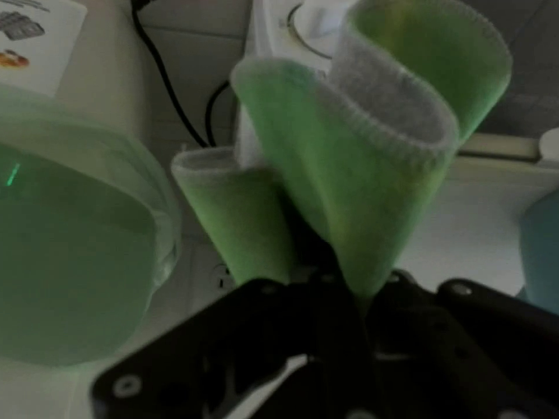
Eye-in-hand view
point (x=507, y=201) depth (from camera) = 196 mm.
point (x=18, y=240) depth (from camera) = 191 mm.
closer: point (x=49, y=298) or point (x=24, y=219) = Point (x=24, y=219).
